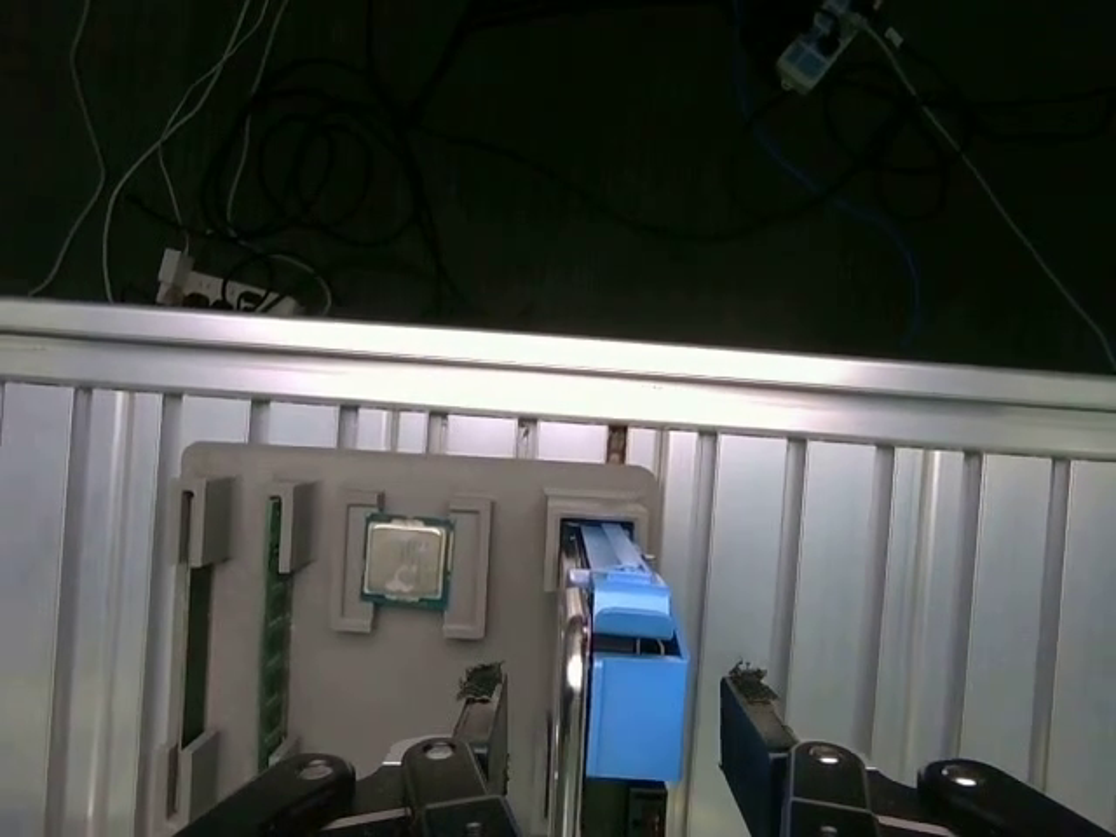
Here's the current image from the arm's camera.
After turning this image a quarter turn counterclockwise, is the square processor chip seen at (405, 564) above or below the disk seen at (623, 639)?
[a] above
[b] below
[b]
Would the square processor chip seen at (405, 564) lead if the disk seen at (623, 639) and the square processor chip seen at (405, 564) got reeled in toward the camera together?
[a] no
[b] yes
[a]
